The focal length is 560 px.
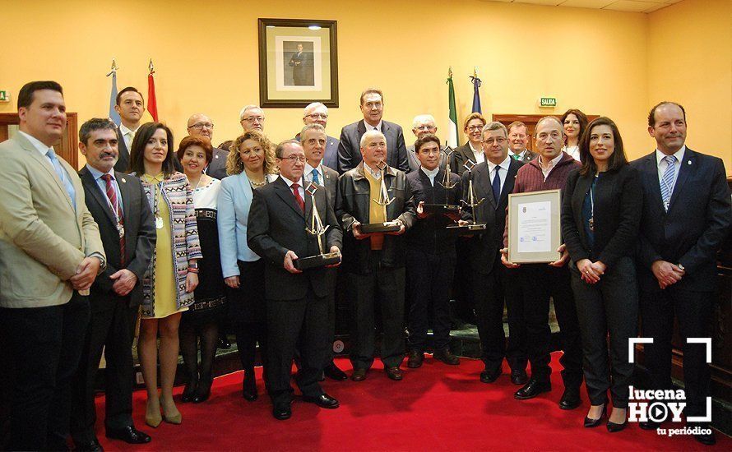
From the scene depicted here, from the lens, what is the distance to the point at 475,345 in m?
4.61

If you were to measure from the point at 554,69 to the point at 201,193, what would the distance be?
6.17 metres

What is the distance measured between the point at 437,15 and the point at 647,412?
19.5 feet

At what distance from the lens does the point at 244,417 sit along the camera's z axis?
3412 millimetres

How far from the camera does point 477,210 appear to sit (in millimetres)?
4039

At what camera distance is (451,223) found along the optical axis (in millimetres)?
4195

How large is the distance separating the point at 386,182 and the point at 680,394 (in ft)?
7.38

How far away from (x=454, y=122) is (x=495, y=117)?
0.76 metres

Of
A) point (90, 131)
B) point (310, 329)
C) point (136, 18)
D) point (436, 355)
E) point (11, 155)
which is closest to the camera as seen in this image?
point (11, 155)

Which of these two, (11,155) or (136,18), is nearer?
(11,155)

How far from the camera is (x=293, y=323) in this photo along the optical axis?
343 centimetres

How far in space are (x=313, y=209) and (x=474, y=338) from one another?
1976 millimetres

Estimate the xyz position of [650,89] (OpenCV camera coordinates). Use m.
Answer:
(4.26, -2.05, 8.41)

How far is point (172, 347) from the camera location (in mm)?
3348

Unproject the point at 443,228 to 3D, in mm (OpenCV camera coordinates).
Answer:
(588, 16, 4238)

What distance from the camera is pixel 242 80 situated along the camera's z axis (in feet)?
23.2

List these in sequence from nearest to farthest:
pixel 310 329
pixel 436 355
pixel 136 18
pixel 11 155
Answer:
pixel 11 155 → pixel 310 329 → pixel 436 355 → pixel 136 18

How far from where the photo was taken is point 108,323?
288cm

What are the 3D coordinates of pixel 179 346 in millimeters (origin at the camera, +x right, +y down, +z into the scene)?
(-1262, 816, 3799)

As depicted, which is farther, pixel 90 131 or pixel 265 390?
pixel 265 390

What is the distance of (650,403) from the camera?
3.17 meters

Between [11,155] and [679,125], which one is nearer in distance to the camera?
[11,155]

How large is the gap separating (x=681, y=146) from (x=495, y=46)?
16.9 feet
